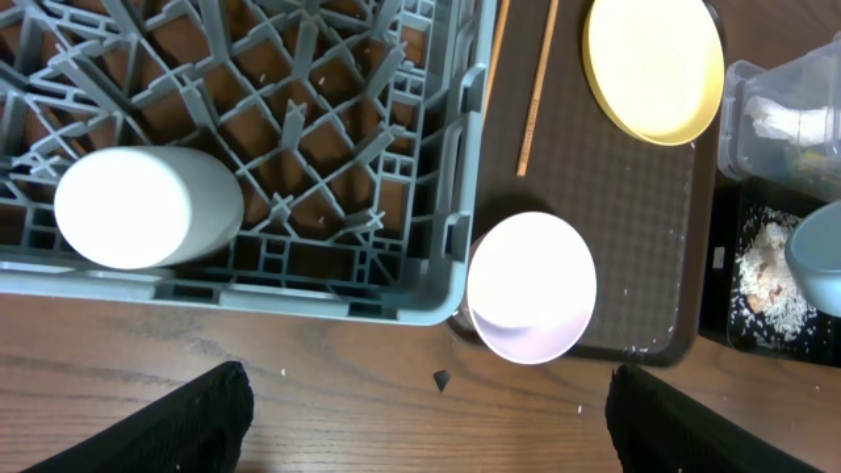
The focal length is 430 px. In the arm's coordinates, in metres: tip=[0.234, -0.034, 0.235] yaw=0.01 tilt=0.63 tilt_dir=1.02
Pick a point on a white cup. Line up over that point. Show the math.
White cup: pixel (150, 205)
Where the gripper would land: (323, 314)
Gap right in the image ~ -0.081 m
Gap up in the image ~ 0.053 m
Image right, in the arm's axes = (cos(yaw), sin(yaw)) = (cos(0.01), sin(0.01)) = (1.000, 0.010)
Image up, in the arm's axes = (-sin(yaw), cos(yaw)) = (-0.010, 1.000)
Move = gap right * image right + gap up * image up = -0.081 * (1.000, 0.010) + 0.053 * (-0.010, 1.000) = (-0.082, 0.052) m
Target = tip + move = (0.234, -0.034) + (-0.082, 0.052) = (0.152, 0.018) m
Length of the move = sqrt((-0.082)**2 + 0.052**2) = 0.097 m
Lined up before moving (within 0.02 m)? 0.097 >= 0.02, so no
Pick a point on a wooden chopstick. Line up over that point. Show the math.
Wooden chopstick: pixel (547, 45)
Where the gripper would land: (323, 314)
Gap right in the image ~ 0.212 m
Gap up in the image ~ 0.234 m
Image right, in the arm's axes = (cos(yaw), sin(yaw)) = (cos(0.01), sin(0.01)) = (1.000, 0.010)
Image up, in the arm's axes = (-sin(yaw), cos(yaw)) = (-0.010, 1.000)
Move = gap right * image right + gap up * image up = 0.212 * (1.000, 0.010) + 0.234 * (-0.010, 1.000) = (0.210, 0.236) m
Target = tip + move = (0.234, -0.034) + (0.210, 0.236) = (0.444, 0.202) m
Length of the move = sqrt(0.210**2 + 0.236**2) = 0.316 m
Lined up before moving (within 0.02 m)? 0.316 >= 0.02, so no
